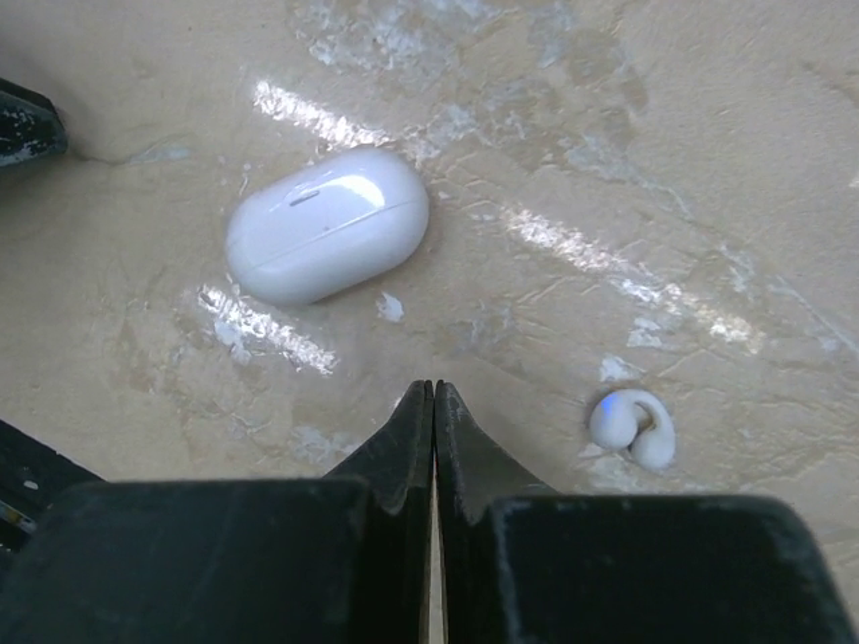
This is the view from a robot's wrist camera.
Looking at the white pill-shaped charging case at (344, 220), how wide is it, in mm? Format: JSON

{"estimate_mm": 38}

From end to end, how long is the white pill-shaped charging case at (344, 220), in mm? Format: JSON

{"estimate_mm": 66}

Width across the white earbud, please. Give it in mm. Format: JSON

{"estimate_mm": 26}

